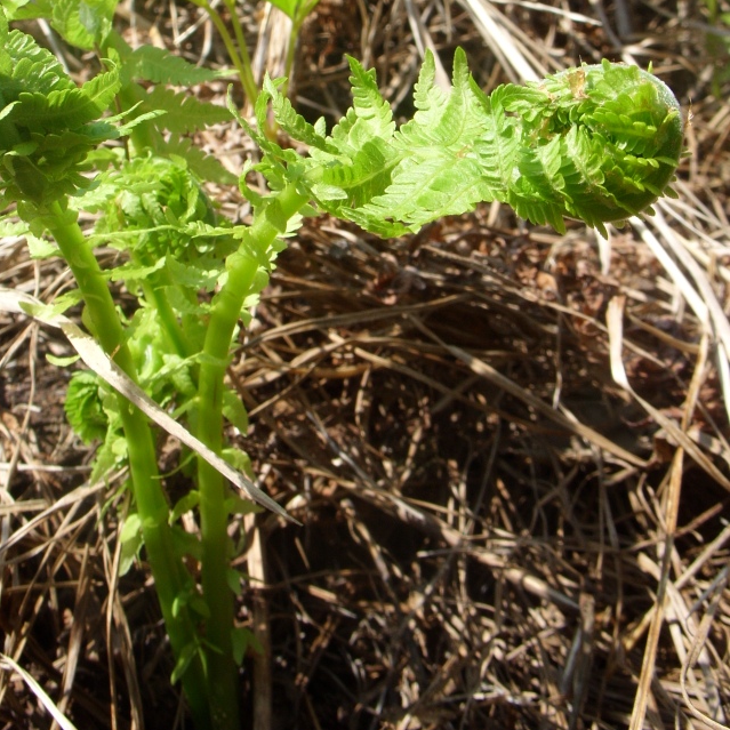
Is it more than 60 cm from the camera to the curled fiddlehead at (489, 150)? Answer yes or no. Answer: no
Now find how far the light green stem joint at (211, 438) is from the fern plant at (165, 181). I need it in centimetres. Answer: The distance separating the fern plant at (165, 181) and the light green stem joint at (211, 438) is roughly 7.6 cm.
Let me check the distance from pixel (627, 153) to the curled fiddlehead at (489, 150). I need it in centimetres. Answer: The curled fiddlehead at (489, 150) lies at a distance from pixel (627, 153) of about 3.2 cm.
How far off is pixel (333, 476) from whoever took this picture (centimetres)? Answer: Relative to the camera, pixel (333, 476) sits at a depth of 45.1 cm.
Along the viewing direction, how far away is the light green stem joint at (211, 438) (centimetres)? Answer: From the lens, the light green stem joint at (211, 438) is about 35.5 cm away.
